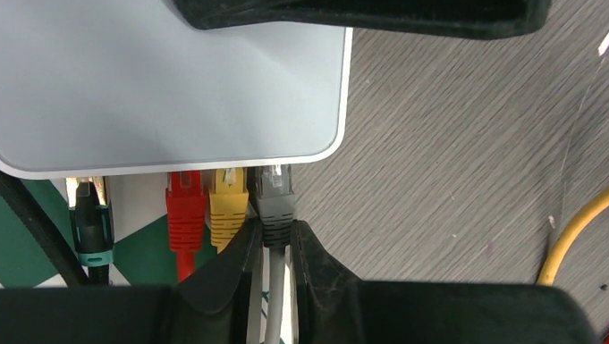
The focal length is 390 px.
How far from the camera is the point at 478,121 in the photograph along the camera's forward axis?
0.166 meters

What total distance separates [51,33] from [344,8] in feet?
0.231

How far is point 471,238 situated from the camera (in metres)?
0.184

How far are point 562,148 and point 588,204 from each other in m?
0.032

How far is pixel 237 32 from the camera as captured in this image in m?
0.104

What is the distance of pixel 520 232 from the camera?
191 mm

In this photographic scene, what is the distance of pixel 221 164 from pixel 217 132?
0.40 inches

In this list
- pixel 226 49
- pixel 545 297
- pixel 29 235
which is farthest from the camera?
pixel 29 235

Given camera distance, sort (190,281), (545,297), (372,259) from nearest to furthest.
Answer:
(545,297)
(190,281)
(372,259)

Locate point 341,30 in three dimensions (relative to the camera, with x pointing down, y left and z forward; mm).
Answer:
(-41, -11, 114)

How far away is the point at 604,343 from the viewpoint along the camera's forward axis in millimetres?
233

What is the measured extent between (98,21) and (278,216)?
82 mm

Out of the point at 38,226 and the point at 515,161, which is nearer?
the point at 38,226

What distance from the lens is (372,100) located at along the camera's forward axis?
0.150m

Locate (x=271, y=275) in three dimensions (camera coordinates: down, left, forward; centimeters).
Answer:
(3.9, 1.2, 14.3)

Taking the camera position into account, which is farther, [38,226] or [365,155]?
[365,155]

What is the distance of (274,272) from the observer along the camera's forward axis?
142mm

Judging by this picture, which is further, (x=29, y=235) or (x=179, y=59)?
(x=29, y=235)

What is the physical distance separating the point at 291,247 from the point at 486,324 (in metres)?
0.084

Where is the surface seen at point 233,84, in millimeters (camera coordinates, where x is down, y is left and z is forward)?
(-25, 20, 109)

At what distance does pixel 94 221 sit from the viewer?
0.117 metres

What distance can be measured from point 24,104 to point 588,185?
23.3 cm

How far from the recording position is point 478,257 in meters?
0.188
